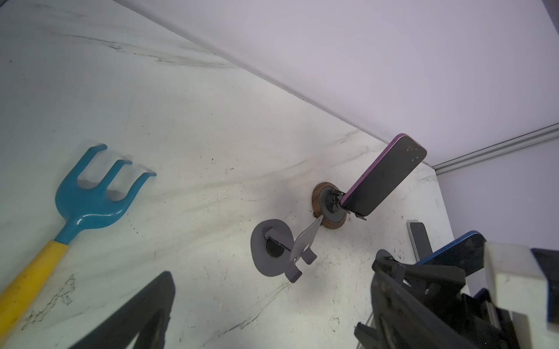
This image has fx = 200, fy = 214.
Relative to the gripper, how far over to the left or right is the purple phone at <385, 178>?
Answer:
Right 18.3 centimeters
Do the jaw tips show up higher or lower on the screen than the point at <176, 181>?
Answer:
Lower
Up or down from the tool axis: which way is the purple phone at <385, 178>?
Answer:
Down
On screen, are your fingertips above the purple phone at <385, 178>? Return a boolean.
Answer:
False
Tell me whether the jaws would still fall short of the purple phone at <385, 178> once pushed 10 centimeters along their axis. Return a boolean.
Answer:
True
